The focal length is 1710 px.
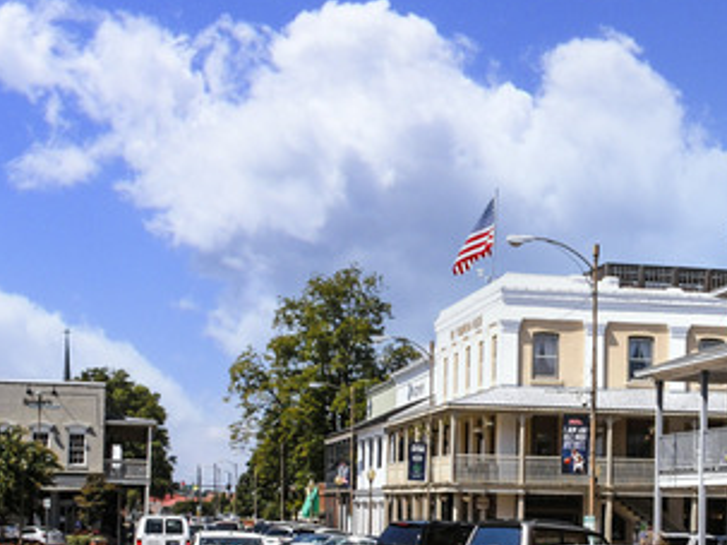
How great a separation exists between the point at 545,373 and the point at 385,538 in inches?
1044

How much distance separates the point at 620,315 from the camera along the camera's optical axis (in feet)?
205

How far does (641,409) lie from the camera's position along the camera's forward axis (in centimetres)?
5878

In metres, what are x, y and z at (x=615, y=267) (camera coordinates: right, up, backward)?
(10.34, 0.20, -69.70)

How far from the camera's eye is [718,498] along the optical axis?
164 feet

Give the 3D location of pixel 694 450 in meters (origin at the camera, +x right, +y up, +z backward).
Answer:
(8.55, -4.61, -43.58)

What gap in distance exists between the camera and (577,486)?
59337 millimetres

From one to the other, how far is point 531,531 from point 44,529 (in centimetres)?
4803

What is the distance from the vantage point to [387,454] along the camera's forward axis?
258 ft

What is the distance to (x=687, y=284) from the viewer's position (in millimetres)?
70243

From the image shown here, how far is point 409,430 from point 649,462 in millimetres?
16086

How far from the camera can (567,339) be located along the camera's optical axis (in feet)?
208

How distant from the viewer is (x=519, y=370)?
62.9 m

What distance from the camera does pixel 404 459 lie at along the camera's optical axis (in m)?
73.9

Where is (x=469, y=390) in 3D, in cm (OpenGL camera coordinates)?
(418, -466, -6764)

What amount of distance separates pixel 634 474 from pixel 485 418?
6.59m
